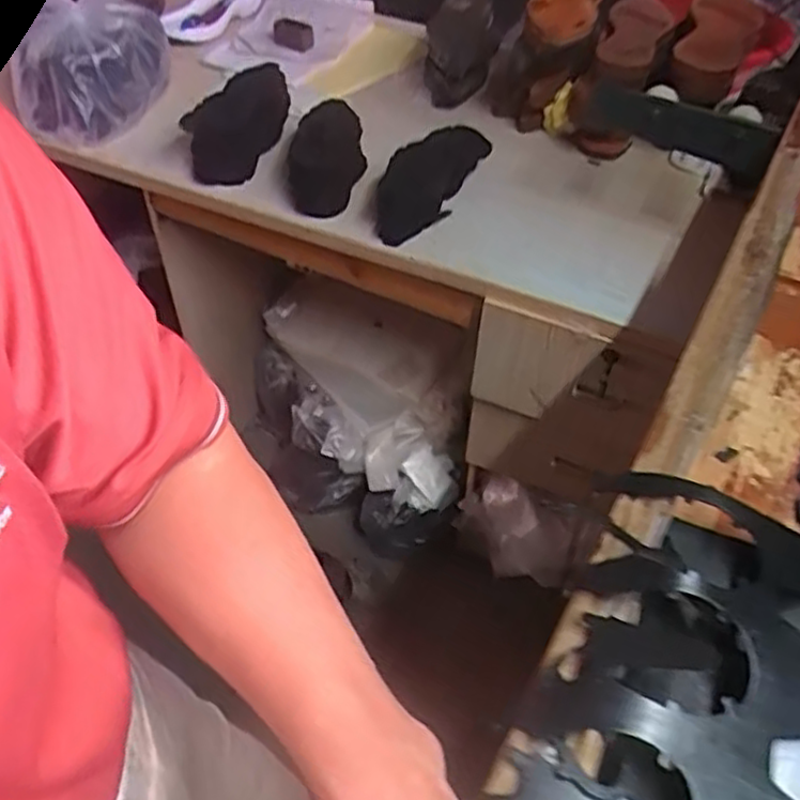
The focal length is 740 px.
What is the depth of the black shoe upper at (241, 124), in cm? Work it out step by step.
Opposite edges: (238, 72), (238, 185)
Physical size ≈ 17.5 cm
Size in pixels = 185 - 72 = 113 px
Distance from the camera = focal length × physical size / size in pixels = 740 × 17.5 / 113 = 114.6 cm
